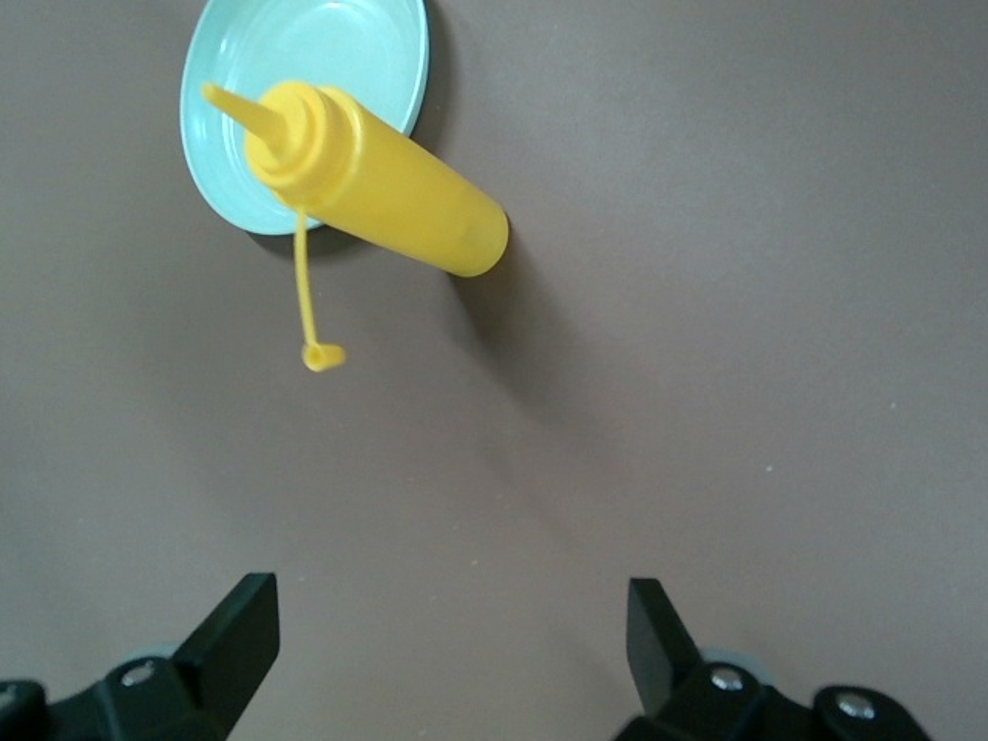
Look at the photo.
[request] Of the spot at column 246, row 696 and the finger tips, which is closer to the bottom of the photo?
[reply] the spot at column 246, row 696
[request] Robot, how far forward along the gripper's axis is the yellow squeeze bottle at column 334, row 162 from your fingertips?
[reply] ~5.9 centimetres
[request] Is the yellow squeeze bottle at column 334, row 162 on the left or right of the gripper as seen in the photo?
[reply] left
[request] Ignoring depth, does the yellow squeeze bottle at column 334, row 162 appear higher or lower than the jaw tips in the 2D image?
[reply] higher
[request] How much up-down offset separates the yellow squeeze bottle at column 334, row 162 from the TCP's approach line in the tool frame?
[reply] 12.7 centimetres up
